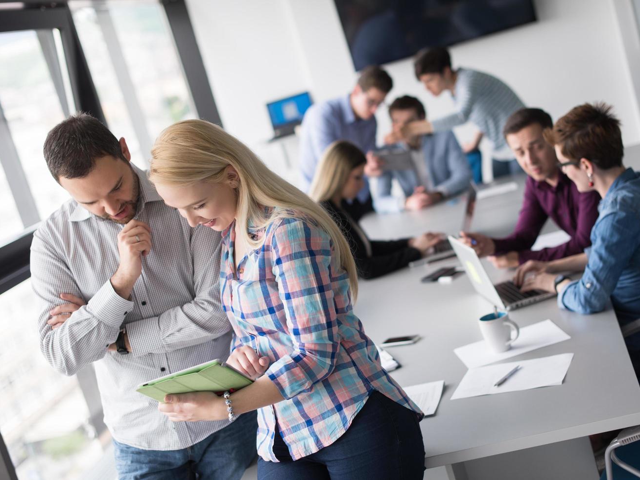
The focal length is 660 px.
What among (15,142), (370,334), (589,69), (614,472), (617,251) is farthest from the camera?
(589,69)

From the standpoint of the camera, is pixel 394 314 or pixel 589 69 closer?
pixel 394 314

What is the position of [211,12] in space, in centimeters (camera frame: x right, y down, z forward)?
(-107, -226, 660)

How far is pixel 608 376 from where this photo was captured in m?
1.66

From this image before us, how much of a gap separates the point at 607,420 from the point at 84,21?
199 inches

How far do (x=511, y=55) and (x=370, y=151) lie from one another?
2348 millimetres

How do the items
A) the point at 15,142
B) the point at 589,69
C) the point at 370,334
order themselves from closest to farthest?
the point at 370,334, the point at 15,142, the point at 589,69

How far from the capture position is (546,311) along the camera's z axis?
222cm

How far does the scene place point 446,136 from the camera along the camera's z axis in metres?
4.62

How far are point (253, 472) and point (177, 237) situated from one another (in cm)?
66

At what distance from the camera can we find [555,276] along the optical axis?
237 centimetres

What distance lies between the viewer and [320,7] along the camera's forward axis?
635cm

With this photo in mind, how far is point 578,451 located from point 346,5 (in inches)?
209

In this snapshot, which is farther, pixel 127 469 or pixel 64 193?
pixel 64 193

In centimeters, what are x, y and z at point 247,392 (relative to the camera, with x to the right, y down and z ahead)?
(-15, 32, 138)

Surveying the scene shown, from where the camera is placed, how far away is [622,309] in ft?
7.38

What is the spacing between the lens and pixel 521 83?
20.1 feet

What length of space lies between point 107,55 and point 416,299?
3973 millimetres

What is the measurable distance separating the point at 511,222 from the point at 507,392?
1829 mm

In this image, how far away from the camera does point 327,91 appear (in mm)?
6457

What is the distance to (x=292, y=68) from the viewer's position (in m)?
6.66

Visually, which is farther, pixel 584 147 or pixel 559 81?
pixel 559 81

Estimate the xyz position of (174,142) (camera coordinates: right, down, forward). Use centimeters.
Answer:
(-32, -21, 145)
